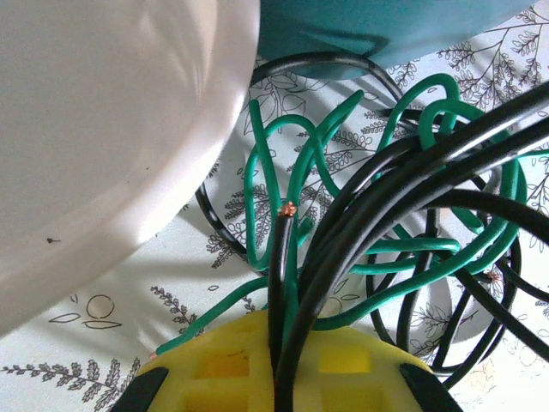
[request] How far does the spot at [237, 358] lie from the point of view of this shot? Tell me briefly.
[reply] 0.071 m, roughly.
[request] Please report the distance between the lens and the spot at [122, 362]. Tell me briefly.
[reply] Its depth is about 0.098 m.
[request] Camera-to-spot at [127, 336] range? Tell me briefly.
[reply] I'd estimate 0.100 m.
[request] Tell me the distance between the camera and the spot at [331, 348]. Tell me briefly.
[reply] I'd estimate 0.072 m.
[request] distance camera the spot at [180, 356]
Tell me briefly.
[reply] I'd estimate 0.068 m.
[request] The spot at [127, 336] from the spot at [488, 331], distance? Tell me briefly.
[reply] It's about 0.126 m.
[request] What depth would a depth sensor at the camera report for the spot at [57, 174]? Tell me briefly.
[reply] Looks like 0.099 m.
